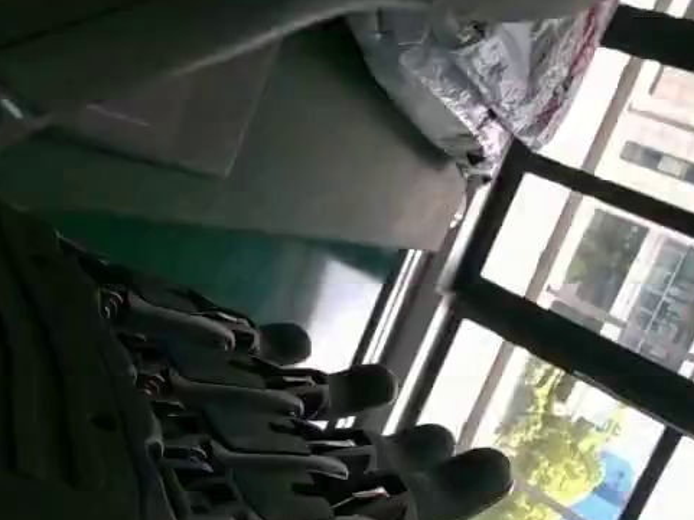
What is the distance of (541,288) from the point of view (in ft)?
8.004

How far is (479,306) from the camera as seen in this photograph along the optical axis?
2542 mm

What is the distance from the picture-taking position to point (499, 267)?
8.288 ft

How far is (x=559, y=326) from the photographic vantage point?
7.796 feet

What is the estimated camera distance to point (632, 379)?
2222 mm

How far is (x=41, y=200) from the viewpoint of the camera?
0.266 m

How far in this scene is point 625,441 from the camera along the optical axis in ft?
7.487

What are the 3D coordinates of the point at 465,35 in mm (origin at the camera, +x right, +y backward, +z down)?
(63, -325, -120)

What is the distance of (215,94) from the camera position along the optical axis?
29.0 centimetres

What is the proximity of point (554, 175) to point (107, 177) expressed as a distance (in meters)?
2.376

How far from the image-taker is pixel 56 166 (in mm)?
264

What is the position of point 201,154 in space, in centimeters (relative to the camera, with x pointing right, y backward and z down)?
(-6.9, -30.0, -5.0)

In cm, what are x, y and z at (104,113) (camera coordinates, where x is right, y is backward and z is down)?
(-9.6, -25.1, -5.9)
